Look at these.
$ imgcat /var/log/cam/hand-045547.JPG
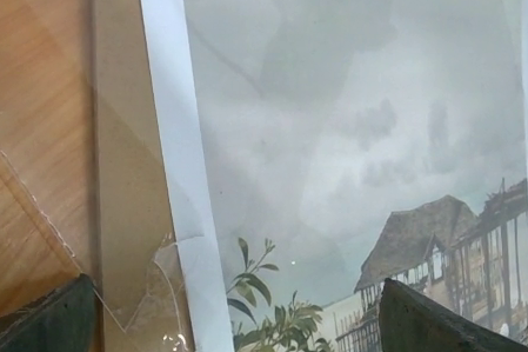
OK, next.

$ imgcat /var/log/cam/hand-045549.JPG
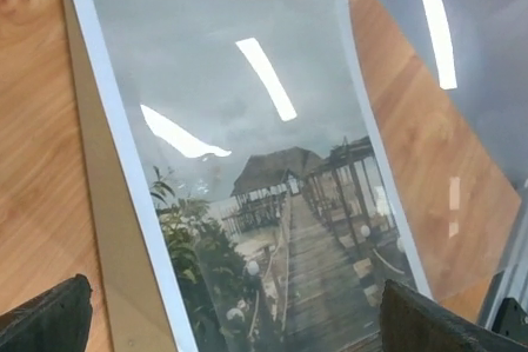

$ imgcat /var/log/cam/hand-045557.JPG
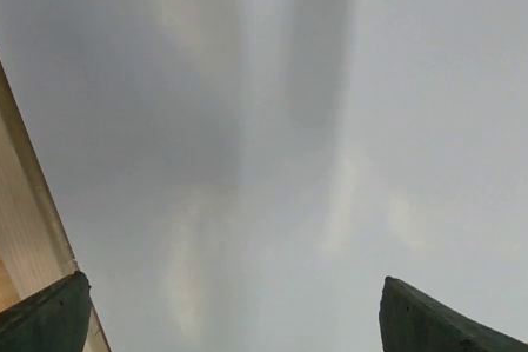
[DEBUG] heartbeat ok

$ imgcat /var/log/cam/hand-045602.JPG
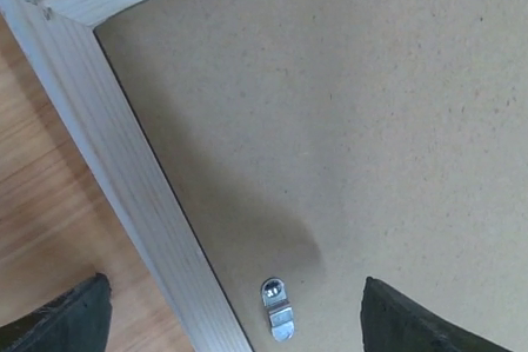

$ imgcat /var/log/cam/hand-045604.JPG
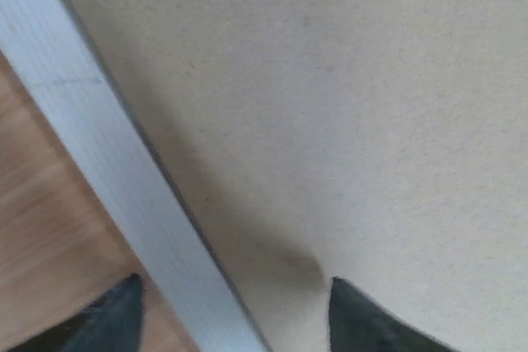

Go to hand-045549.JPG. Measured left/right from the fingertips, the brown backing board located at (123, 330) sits 0.082 m to the left.
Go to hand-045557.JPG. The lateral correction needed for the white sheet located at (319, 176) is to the right.
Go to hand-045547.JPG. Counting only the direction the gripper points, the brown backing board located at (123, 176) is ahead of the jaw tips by 0.033 m.
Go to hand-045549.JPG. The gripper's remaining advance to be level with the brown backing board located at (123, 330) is 0.093 m.
